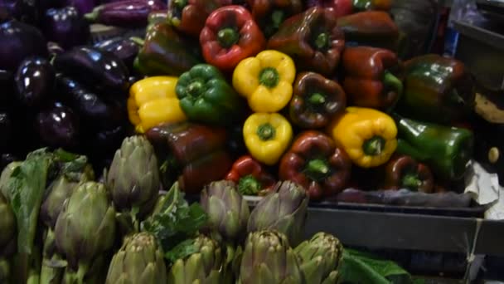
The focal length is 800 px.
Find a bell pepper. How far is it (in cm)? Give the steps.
Location: (190, 154)
Opposite edges: (146, 134), (228, 171)
Apparent size = √((228 - 146)² + (171 - 134)²) = 90 px
Physical size ≈ 13.3 cm
Depth = focal length · physical size / apparent size = 800 · 13.3 / 90 = 118.2 cm
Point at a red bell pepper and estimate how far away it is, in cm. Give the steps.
Location: (317, 164)
Opposite edges: (289, 149), (347, 183)
Apparent size = √((347 - 289)² + (183 - 149)²) = 67 px
Physical size ≈ 9.8 cm
Depth = focal length · physical size / apparent size = 800 · 9.8 / 67 = 117.0 cm
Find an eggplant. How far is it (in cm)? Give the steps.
Location: (94, 69)
Opposite edges: (56, 56), (127, 80)
Apparent size = √((127 - 56)² + (80 - 56)²) = 75 px
Physical size ≈ 11.3 cm
Depth = focal length · physical size / apparent size = 800 · 11.3 / 75 = 120.5 cm
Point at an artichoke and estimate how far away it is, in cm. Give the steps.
Location: (134, 178)
Opposite edges: (135, 136), (135, 227)
Apparent size = 227 - 136 = 91 px
Physical size ≈ 10.7 cm
Depth = focal length · physical size / apparent size = 800 · 10.7 / 91 = 94.1 cm
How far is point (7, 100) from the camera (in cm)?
116.5
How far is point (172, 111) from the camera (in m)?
1.236
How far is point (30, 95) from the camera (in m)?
1.134
